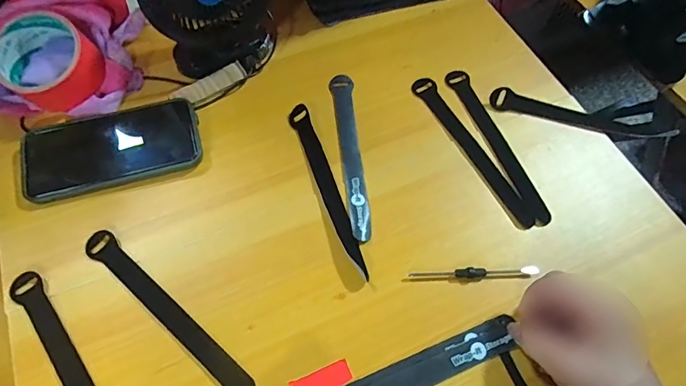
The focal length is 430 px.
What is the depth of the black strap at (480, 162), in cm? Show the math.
Endpoints: (417, 79), (531, 226)
Actual size ≈ 19.2 cm
Size in the image = √((531 − 417)² + (226 − 79)²) = 186 px
Depth = focal length × actual size / size in the image = 430 × 19.2 / 186 = 44.4 cm
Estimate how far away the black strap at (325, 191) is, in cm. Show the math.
Endpoints: (297, 104), (365, 279)
Actual size ≈ 18.1 cm
Size in the image = √((365 − 297)² + (279 − 104)²) = 188 px
Depth = focal length × actual size / size in the image = 430 × 18.1 / 188 = 41.4 cm
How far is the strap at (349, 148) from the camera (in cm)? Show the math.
Endpoints: (339, 74), (362, 243)
Actual size ≈ 17.5 cm
Size in the image = √((362 − 339)² + (243 − 74)²) = 171 px
Depth = focal length × actual size / size in the image = 430 × 17.5 / 171 = 44.0 cm
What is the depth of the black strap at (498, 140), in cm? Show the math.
Endpoints: (452, 71), (549, 223)
Actual size ≈ 18.9 cm
Size in the image = √((549 − 452)² + (223 − 71)²) = 180 px
Depth = focal length × actual size / size in the image = 430 × 18.9 / 180 = 45.1 cm
